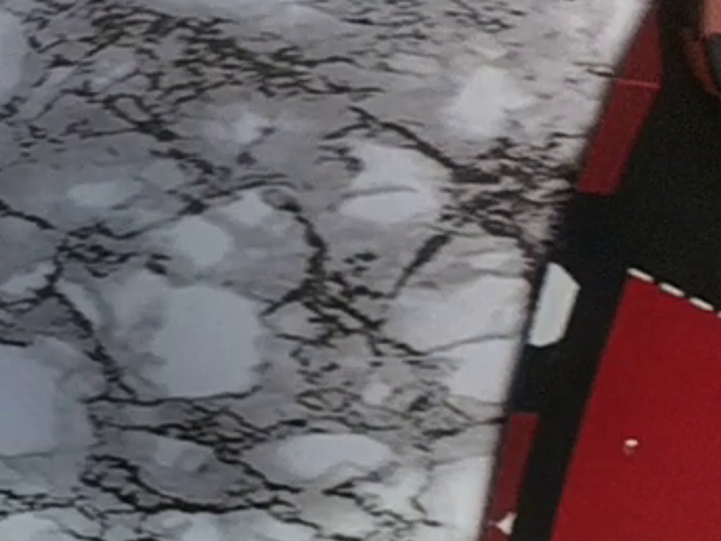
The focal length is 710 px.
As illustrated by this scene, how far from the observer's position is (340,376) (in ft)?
0.420

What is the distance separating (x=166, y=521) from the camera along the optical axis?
0.126 meters

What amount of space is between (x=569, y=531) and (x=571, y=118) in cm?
8.0

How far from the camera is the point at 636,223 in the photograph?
0.129m

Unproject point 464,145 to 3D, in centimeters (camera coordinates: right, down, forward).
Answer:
(1.9, -2.3, 12.9)

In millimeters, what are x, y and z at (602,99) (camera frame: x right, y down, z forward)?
(47, -34, 130)

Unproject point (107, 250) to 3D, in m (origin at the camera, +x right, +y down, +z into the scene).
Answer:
(-0.046, -0.004, 0.124)

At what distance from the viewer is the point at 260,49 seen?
125 millimetres

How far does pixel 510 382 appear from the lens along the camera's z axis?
0.130 metres

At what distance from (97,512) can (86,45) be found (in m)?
0.091

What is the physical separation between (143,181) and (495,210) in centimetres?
6.4

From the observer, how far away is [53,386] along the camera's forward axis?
0.124m

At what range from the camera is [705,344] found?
131 millimetres

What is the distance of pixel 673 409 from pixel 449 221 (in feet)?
0.192

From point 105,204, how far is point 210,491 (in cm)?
5.8

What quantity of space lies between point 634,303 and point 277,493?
77 millimetres

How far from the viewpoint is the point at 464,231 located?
129 mm

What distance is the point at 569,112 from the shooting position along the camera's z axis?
0.427 ft
